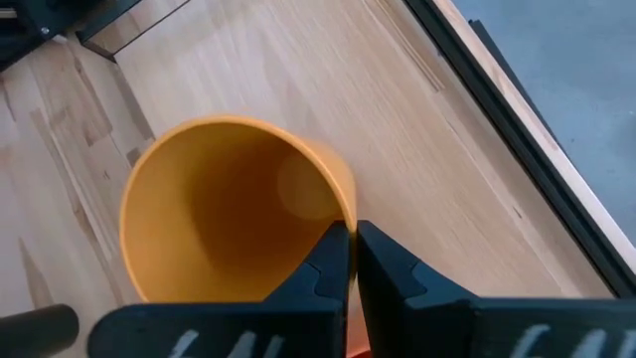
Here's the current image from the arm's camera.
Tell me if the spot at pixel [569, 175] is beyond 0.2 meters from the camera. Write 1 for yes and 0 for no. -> 1
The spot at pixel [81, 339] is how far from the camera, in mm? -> 420 millimeters
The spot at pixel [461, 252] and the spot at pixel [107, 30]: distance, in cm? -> 32.6 centimeters
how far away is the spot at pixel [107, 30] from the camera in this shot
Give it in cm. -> 26.3 centimeters
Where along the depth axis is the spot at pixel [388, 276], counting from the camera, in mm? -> 68 millimeters
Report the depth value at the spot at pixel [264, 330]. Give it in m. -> 0.035 meters
